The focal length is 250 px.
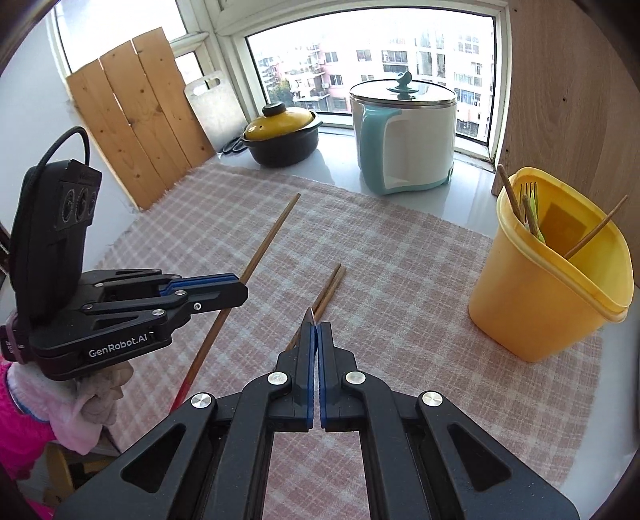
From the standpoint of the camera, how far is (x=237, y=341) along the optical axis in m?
0.262

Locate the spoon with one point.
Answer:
(309,314)

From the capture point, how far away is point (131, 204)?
48.5 centimetres

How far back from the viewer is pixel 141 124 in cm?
40.5

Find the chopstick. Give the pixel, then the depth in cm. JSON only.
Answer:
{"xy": [263, 247], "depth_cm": 33.8}

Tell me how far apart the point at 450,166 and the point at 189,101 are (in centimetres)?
62.3

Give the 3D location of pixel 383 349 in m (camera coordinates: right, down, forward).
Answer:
(0.066, 0.082, 0.226)

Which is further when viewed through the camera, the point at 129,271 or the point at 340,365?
the point at 129,271

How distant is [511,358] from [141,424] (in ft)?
1.452

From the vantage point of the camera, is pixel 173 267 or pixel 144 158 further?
pixel 144 158

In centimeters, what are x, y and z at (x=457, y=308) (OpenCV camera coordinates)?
(15.3, 4.5, 23.1)

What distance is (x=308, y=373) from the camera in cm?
8.4

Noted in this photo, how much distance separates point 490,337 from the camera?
0.662ft

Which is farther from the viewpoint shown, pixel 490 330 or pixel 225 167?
pixel 225 167

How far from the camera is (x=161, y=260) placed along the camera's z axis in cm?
38.0

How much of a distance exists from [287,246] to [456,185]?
0.297m

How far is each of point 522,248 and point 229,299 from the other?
0.638 feet

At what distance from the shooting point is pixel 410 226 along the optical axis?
1.021 feet

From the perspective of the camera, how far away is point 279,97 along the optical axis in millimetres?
604
